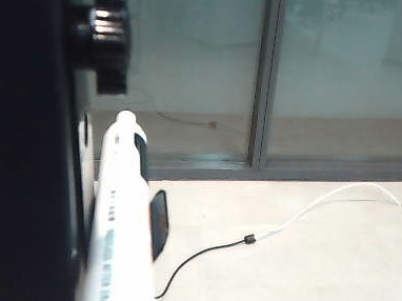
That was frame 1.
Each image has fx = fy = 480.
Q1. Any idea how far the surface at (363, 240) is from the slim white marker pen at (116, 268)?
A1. Straight-line distance, the surface at (363, 240) to the slim white marker pen at (116, 268): 5.5 feet.

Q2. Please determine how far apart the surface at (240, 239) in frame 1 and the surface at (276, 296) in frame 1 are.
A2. Going straight from the surface at (240, 239) in frame 1 to the surface at (276, 296) in frame 1 covers 0.9 feet.

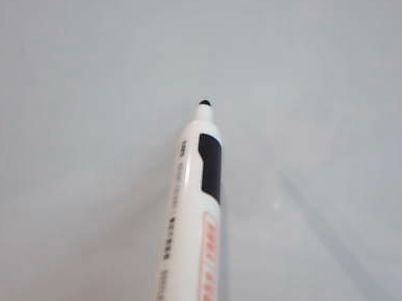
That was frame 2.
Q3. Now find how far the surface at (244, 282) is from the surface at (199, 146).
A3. The surface at (244, 282) lies at a distance from the surface at (199, 146) of about 0.3 feet.

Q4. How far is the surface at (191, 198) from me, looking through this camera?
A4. The distance between the lens and the surface at (191, 198) is 0.4 feet.

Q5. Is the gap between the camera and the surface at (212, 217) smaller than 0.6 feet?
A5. yep

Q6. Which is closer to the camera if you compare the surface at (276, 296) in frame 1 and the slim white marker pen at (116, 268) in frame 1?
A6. Checking the surface at (276, 296) in frame 1 against the slim white marker pen at (116, 268) in frame 1, the one with less depth is the slim white marker pen at (116, 268) in frame 1.

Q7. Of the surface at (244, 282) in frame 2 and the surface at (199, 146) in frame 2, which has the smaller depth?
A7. In the comparison between the surface at (244, 282) in frame 2 and the surface at (199, 146) in frame 2, the closer to the camera is the surface at (199, 146) in frame 2.

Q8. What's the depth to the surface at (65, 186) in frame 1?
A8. The distance from the camera to the surface at (65, 186) in frame 1 comes out to 0.3 feet.

